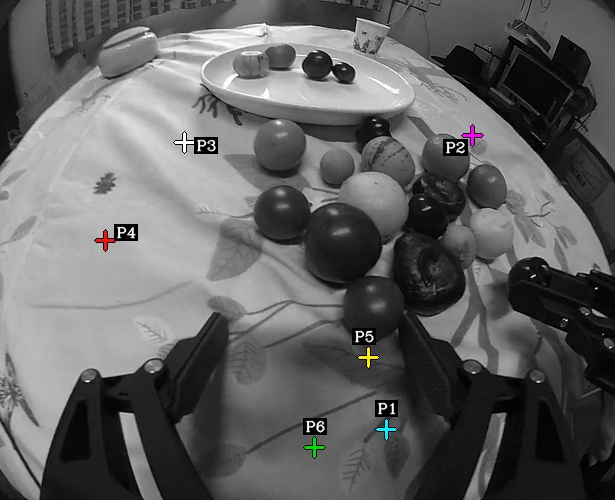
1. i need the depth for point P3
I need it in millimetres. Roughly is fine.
190 millimeters
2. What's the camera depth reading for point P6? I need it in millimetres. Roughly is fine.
86 millimeters
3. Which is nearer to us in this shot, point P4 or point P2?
Point P4
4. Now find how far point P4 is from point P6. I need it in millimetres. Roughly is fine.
173 millimeters
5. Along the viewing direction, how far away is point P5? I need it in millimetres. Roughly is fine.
113 millimeters
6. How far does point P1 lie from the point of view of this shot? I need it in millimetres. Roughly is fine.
91 millimeters
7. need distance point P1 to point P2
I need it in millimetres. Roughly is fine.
344 millimeters
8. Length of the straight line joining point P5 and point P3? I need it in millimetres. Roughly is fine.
215 millimeters
